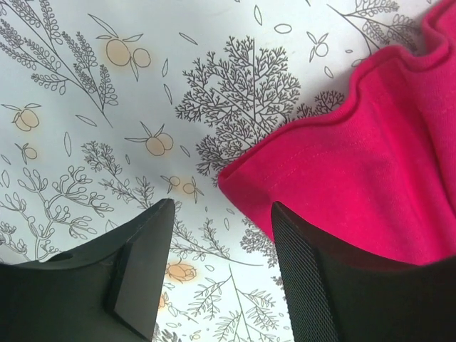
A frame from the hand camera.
the pink cloth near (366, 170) lateral side vs the fingertips ... right
axial distance tip to the pink cloth ... 12 millimetres
